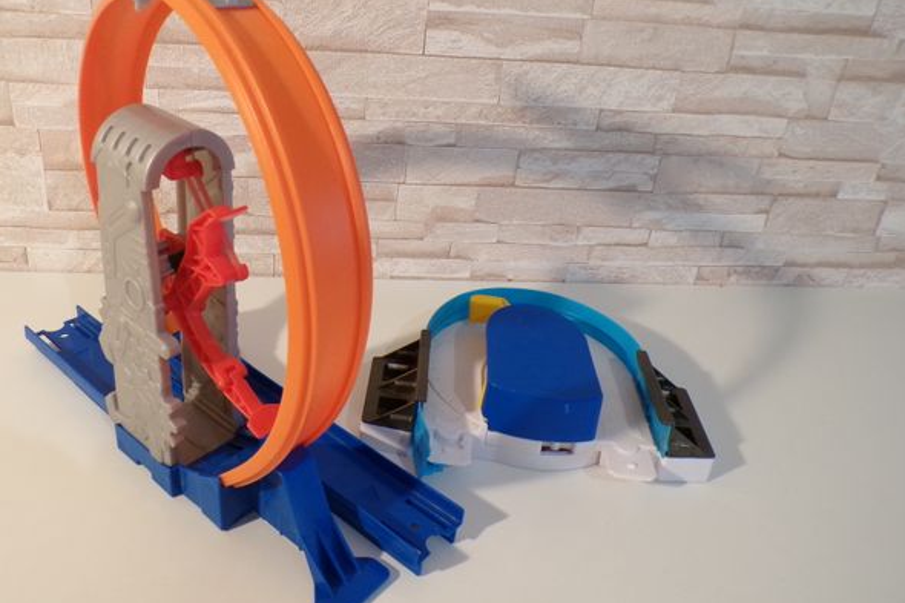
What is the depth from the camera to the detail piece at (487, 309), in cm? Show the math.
Opposite edges: (468, 304), (510, 304)
Actual size across the line of sight ≈ 3.1 cm
Size in pixels = 510 - 468 = 42 px
Focal length ≈ 740 px
Distance from the camera = focal length × actual size / size in pixels = 740 × 3.1 / 42 = 54.6 cm
